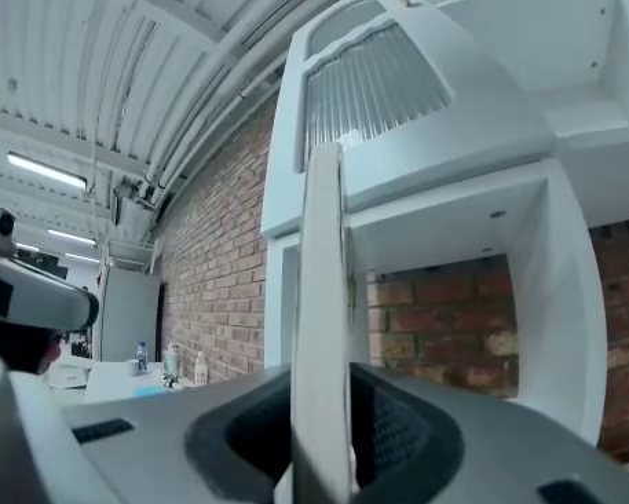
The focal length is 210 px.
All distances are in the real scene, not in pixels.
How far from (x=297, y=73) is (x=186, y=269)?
1475mm

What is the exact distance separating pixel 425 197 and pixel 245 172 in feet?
3.69

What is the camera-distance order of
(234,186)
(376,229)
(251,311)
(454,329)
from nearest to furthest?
1. (376,229)
2. (454,329)
3. (251,311)
4. (234,186)

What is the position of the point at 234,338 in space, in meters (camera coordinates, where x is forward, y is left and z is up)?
(0.815, 0.341, -0.362)

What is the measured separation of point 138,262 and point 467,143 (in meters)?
3.33

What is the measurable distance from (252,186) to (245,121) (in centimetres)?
76.3

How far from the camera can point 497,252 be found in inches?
9.86

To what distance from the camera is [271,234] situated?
0.833ft

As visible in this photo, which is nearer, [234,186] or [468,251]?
[468,251]

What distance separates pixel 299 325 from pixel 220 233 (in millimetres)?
1168

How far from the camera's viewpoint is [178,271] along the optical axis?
1.54m

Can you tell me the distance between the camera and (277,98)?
1.13m

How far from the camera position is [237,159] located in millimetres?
1234

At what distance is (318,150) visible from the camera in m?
0.11

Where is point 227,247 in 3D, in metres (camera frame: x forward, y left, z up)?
(1.014, 0.438, 0.026)

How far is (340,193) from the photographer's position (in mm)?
96

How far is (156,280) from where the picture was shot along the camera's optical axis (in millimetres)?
1713

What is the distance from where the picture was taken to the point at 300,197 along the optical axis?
221 mm

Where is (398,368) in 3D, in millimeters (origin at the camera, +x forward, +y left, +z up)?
(390, -179, -250)

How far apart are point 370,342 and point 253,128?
1.36 meters

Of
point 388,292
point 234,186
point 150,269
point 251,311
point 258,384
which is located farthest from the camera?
point 150,269

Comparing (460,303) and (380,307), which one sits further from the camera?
(380,307)

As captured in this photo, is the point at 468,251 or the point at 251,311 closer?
the point at 468,251
